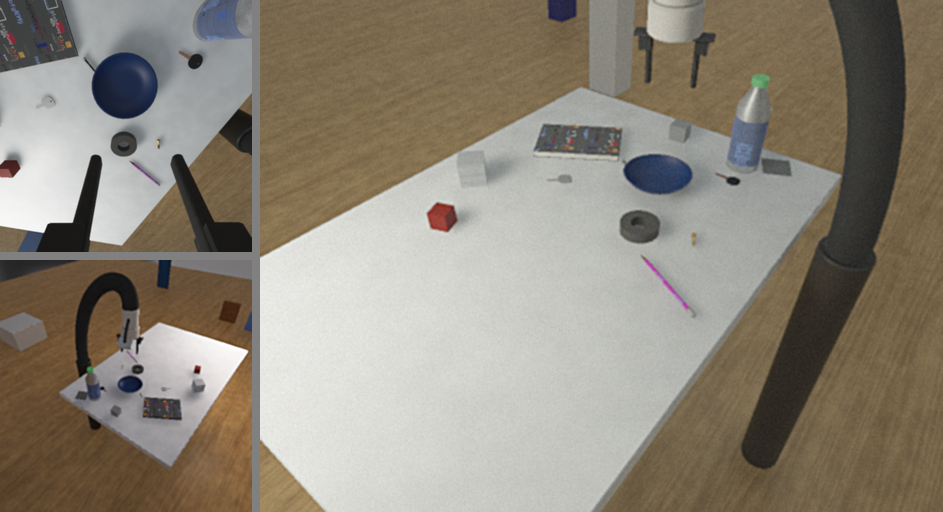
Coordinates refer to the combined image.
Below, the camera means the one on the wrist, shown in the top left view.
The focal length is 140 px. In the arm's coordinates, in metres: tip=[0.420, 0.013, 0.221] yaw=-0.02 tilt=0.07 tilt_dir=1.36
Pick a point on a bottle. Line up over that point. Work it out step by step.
Bottle: pixel (241, 19)
Spot straight below the gripper: (128, 95)
Error right in the picture: about 0.118 m
Error up in the picture: about 0.118 m
Picture right, in the arm's axes = (cos(yaw), sin(yaw)) = (cos(-0.02), sin(-0.02)) = (1.000, -0.020)
Picture up, in the arm's axes = (-sin(yaw), cos(yaw)) = (0.020, 1.000)
Move = error right * picture right + error up * picture up = 0.118 * (1.000, -0.020) + 0.118 * (0.020, 1.000) = (0.120, 0.116) m
Goal = tip + move = (0.420, 0.013) + (0.120, 0.116) = (0.540, 0.129) m
Length of the move = sqrt(0.120^2 + 0.116^2) = 0.167 m
Lined up to begin with (within 0.02 m)? 0.167 >= 0.02, so no
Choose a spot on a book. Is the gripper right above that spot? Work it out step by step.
Book: pixel (17, 32)
Spot straight below the gripper: (128, 95)
Error right in the picture: about -0.194 m
Error up in the picture: about 0.117 m
Picture right, in the arm's axes = (cos(yaw), sin(yaw)) = (cos(-0.02), sin(-0.02)) = (1.000, -0.020)
Picture up, in the arm's axes = (-sin(yaw), cos(yaw)) = (0.020, 1.000)
Move = error right * picture right + error up * picture up = -0.194 * (1.000, -0.020) + 0.117 * (0.020, 1.000) = (-0.192, 0.121) m
Goal = tip + move = (0.420, 0.013) + (-0.192, 0.121) = (0.228, 0.134) m
Length of the move = sqrt((-0.192)^2 + 0.121^2) = 0.227 m
Lined up (within 0.02 m)? 0.227 >= 0.02, so no
